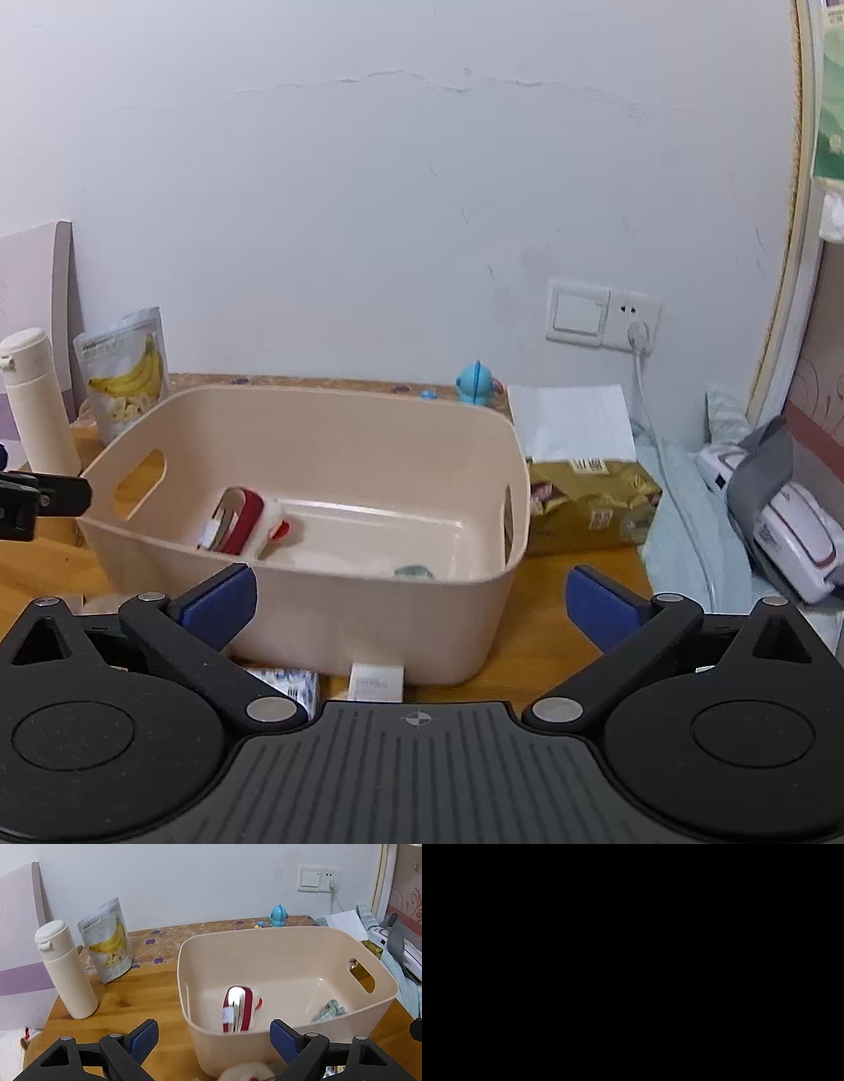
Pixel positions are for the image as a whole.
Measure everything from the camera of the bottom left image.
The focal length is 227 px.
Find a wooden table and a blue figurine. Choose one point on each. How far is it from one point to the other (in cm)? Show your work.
Wooden table: at (142, 995), depth ~ 42.1 cm
Blue figurine: at (279, 916), depth ~ 60.3 cm
Offset in the image plane ~ 37.6 cm
Depth offset = 60.3 - 42.1 = 18.2 cm
Distance = sqrt(offset in the image plane**2 + depth offset**2) = sqrt(37.6**2 + 18.2**2) = 41.8 cm
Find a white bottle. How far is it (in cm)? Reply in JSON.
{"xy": [64, 971], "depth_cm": 30.4}
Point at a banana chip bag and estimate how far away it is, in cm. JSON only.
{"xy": [108, 943], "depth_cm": 43.1}
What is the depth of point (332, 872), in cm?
64.0
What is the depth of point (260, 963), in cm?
40.2
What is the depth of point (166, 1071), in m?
0.288
